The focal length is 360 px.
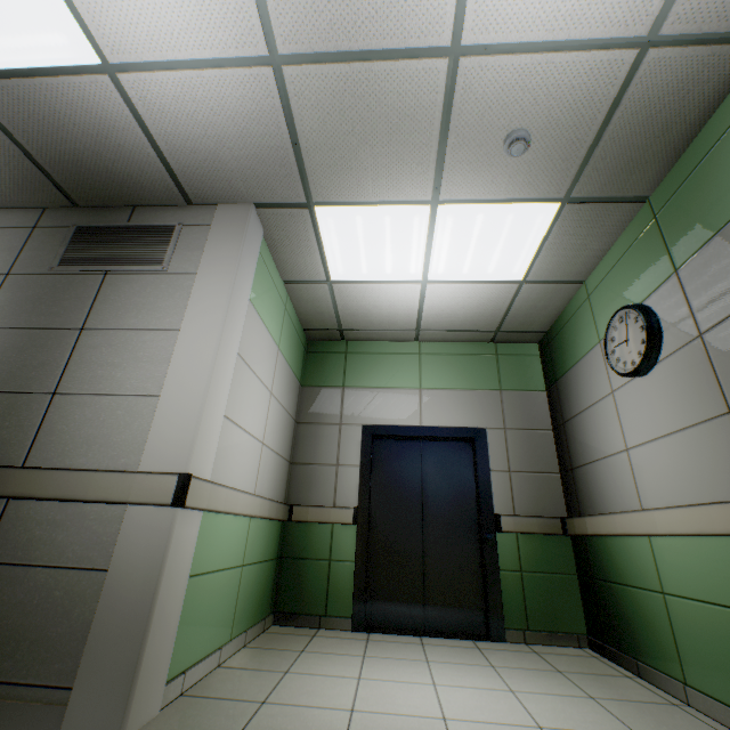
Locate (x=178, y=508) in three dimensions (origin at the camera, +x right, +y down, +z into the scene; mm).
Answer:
(-1030, 791, 2016)

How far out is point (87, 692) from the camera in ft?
5.54

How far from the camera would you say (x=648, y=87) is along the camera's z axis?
6.88 ft

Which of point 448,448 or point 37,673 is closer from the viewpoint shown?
point 37,673

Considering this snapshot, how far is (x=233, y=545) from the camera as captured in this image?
9.16 ft

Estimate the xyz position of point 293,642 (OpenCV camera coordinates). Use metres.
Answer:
(-0.62, 2.41, 3.16)

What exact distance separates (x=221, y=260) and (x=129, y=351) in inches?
35.9

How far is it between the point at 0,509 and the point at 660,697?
4275 millimetres

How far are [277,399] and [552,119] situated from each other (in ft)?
10.5

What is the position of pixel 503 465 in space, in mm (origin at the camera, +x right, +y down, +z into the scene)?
(1603, 1168, 4223)

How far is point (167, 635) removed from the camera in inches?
75.9

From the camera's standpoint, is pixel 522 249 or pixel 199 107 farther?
pixel 522 249

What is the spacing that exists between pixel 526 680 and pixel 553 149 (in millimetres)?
3682

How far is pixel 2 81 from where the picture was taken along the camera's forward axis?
2.23 meters

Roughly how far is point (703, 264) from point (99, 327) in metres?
4.01

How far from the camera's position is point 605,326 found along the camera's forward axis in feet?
10.9

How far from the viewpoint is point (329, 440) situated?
4.48 meters

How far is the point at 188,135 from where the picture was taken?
249 cm

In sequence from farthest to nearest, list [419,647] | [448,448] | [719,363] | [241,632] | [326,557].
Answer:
[448,448], [326,557], [419,647], [241,632], [719,363]

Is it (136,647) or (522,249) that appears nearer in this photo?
(136,647)

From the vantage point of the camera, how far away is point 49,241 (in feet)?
9.78

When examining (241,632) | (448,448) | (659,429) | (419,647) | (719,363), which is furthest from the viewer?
(448,448)

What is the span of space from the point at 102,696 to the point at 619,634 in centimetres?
365
